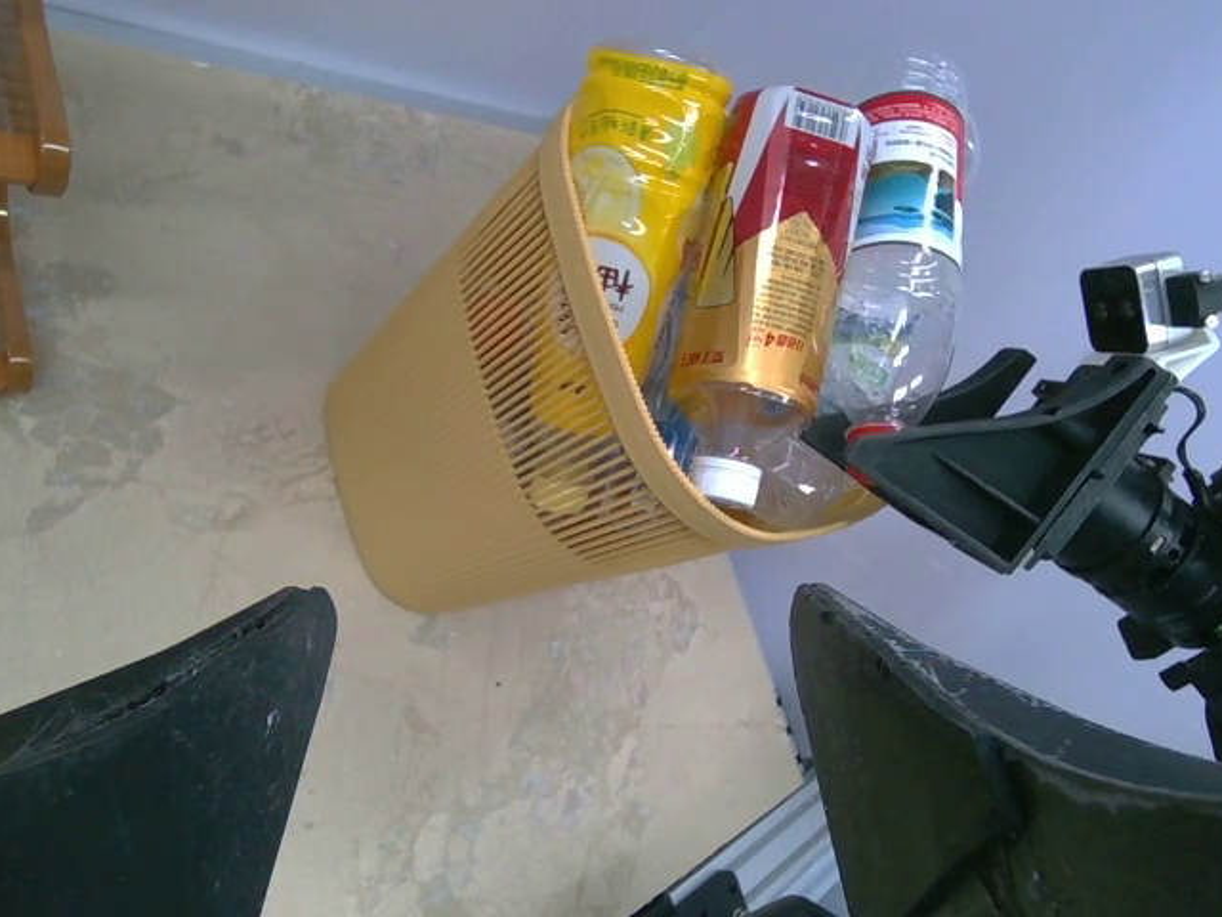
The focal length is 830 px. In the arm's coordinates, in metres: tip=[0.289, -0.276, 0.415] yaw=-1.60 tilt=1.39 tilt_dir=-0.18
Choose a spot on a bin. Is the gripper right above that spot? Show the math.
Bin: pixel (506, 507)
Spot straight below the gripper: (72, 793)
Error right in the image ≈ 0.133 m
Error up in the image ≈ 0.138 m
Image right, in the arm's axes = (cos(yaw), sin(yaw)) = (cos(-1.60), sin(-1.60)) = (-0.029, -1.000)
Image up, in the arm's axes = (-sin(yaw), cos(yaw)) = (1.000, -0.029)
Move = error right · image right + error up · image up = 0.133 · (-0.029, -1.000) + 0.138 · (1.000, -0.029) = (0.134, -0.137) m
Goal = tip + move = (0.289, -0.276) + (0.134, -0.137) = (0.423, -0.413) m
Length of the move = √(0.134² + (-0.137)²) = 0.192 m
Lined up (within 0.02 m)? 0.192 ≥ 0.02, so no
